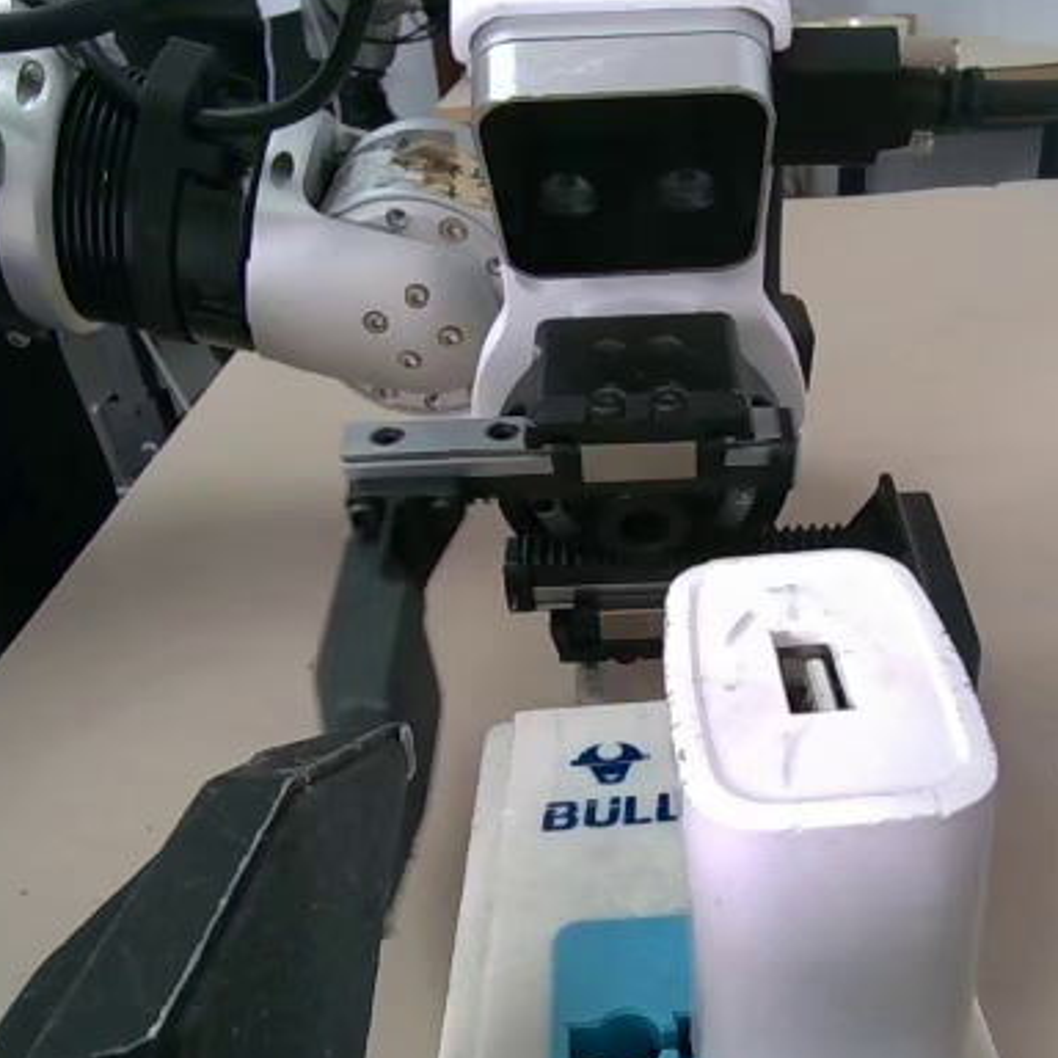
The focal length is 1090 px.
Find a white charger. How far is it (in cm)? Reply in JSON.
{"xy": [838, 770], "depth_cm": 9.3}
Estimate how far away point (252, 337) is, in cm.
26.1
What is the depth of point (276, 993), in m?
0.069
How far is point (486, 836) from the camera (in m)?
0.153
